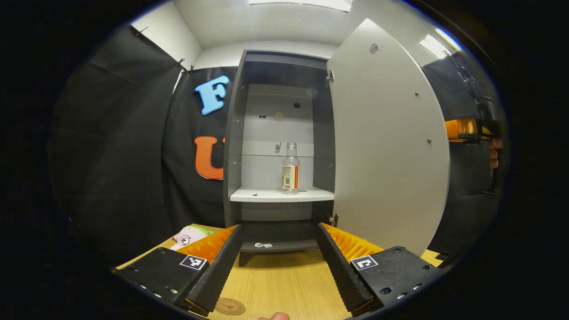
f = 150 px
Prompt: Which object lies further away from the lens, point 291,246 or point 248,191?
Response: point 248,191

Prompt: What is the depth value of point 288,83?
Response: 65.5cm

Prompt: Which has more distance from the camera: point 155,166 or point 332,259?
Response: point 155,166

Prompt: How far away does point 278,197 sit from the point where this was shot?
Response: 41.8cm

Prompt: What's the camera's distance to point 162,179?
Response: 72.8cm

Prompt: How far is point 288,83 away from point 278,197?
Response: 59.4cm

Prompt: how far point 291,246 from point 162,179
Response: 87.9cm

